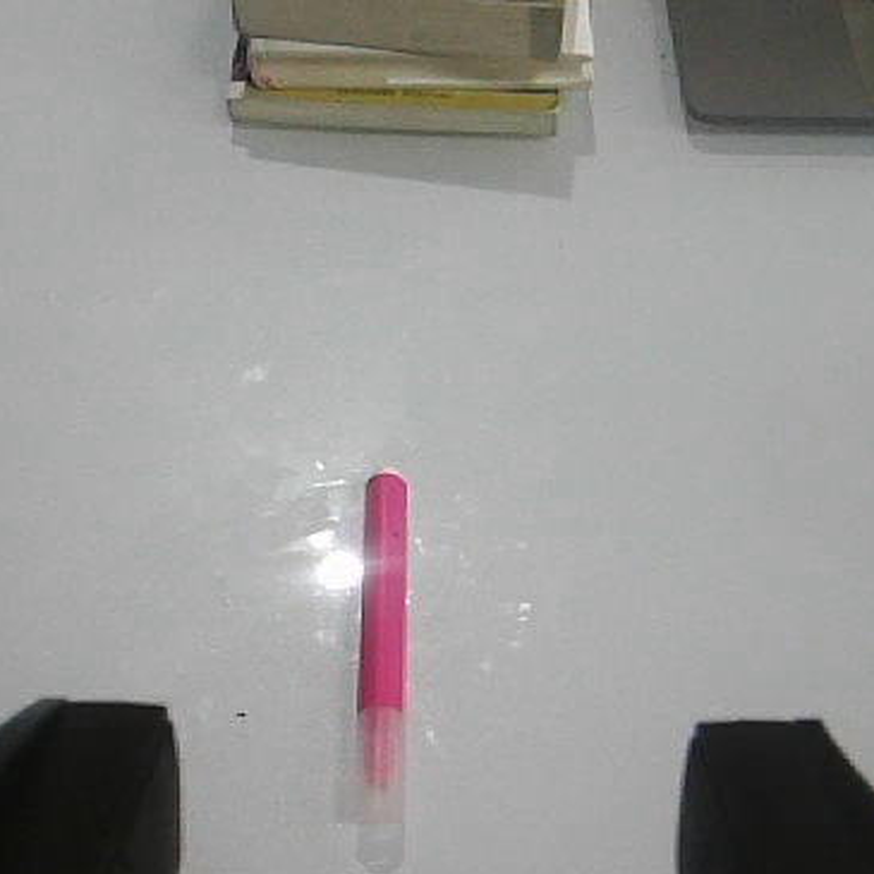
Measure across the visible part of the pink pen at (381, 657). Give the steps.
Physical size ≈ 14.3 cm
Edge pixels: (381, 472), (381, 870)
Size in pixels = 870 - 472 = 398 px
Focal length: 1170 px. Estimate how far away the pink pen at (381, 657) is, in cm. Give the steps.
Distance = focal length × physical size / size in pixels = 1170 × 14.3 / 398 = 42.0 cm
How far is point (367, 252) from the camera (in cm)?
51.1
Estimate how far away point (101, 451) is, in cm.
45.2
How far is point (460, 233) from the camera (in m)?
0.518
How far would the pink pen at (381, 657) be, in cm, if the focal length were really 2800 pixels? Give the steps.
Distance = focal length × physical size / size in pixels = 2800 × 14.3 / 398 = 100.6 cm
